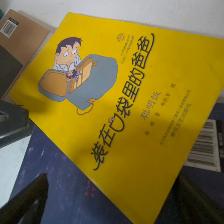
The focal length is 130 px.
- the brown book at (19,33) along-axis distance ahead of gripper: 7 inches
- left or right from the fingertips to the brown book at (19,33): left
